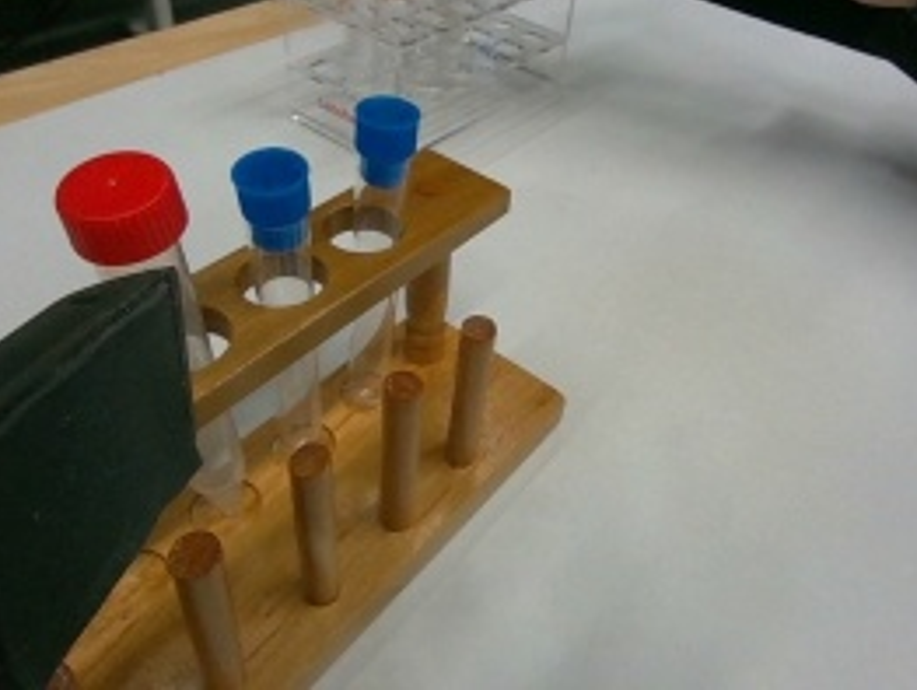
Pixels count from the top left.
<question>Estimate depth: the blue screw cap at <390, 117>.</question>
<answer>roughly 7.4 in</answer>
<question>how long is the blue screw cap at <390, 117> actually, not in the image</question>
<answer>roughly 0.9 in</answer>
<question>What depth does the camera see the centrifuge tube at <120, 208> at?</question>
<answer>roughly 5.3 in</answer>
<question>The blue screw cap at <390, 117> — how wide is it in reality?</question>
<answer>roughly 0.6 in</answer>
